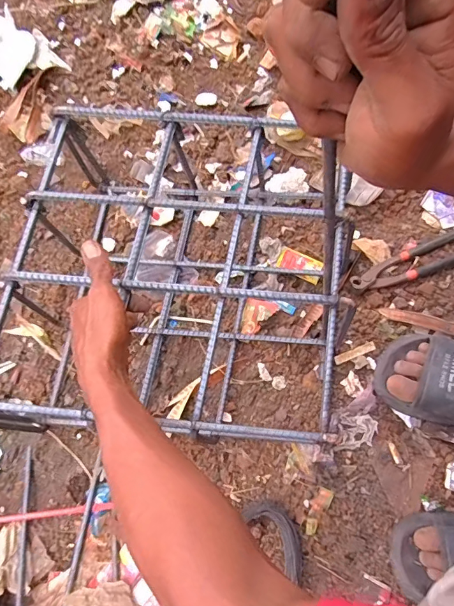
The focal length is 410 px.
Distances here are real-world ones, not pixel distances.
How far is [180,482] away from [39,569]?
0.395m

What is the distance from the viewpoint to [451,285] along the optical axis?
596 millimetres

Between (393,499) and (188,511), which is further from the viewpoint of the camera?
(393,499)

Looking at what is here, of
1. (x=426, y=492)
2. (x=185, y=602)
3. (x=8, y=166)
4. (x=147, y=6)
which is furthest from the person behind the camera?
(x=147, y=6)

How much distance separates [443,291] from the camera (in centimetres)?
59.4

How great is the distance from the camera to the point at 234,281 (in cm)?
65.2

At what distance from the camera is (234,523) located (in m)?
0.268

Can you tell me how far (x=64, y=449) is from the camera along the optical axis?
1.923 feet

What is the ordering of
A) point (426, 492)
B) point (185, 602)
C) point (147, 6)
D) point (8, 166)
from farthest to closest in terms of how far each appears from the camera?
point (147, 6) → point (8, 166) → point (426, 492) → point (185, 602)

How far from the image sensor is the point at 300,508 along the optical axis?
1.692 ft

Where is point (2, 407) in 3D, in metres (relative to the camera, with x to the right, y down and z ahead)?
(-0.219, 0.110, 0.437)

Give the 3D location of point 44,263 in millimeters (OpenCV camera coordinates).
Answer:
(-269, -52, 680)

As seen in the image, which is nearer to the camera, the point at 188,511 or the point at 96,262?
the point at 188,511

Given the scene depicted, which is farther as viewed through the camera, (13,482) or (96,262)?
(13,482)

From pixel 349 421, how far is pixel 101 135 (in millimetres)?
601

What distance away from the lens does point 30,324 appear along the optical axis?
63.9 cm

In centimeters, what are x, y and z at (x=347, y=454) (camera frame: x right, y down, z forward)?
(16.9, 21.2, 53.2)

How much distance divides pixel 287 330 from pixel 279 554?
302 mm

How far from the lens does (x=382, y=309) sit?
59.5 centimetres

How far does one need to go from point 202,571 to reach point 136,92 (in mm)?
744

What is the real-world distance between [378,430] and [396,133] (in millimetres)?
466

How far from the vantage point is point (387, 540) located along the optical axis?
0.492 meters

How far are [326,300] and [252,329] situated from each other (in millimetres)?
189
